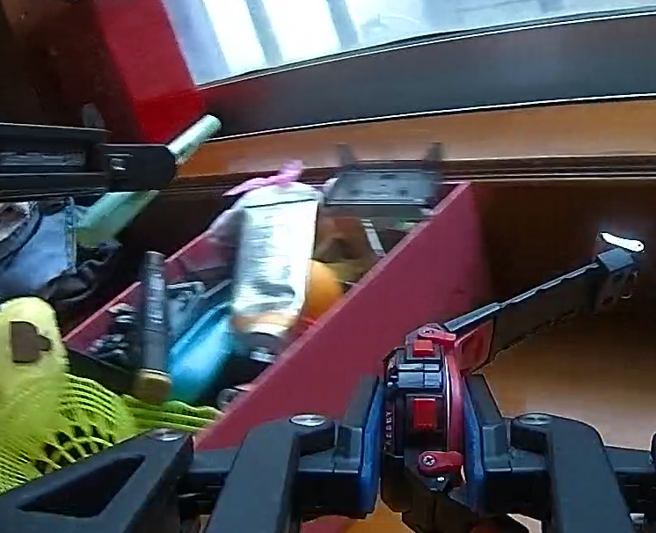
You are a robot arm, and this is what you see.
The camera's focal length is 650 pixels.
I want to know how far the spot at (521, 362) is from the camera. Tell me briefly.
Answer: 354 millimetres, roughly.
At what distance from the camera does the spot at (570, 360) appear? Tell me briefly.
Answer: Depth: 339 millimetres.
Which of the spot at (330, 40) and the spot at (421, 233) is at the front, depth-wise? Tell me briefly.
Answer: The spot at (421, 233).
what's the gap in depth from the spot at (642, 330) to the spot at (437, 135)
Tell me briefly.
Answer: It's 107 millimetres farther away.
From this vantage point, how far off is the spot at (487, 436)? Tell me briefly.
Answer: Its depth is about 98 millimetres.
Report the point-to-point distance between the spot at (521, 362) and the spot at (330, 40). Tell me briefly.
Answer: About 474 millimetres.
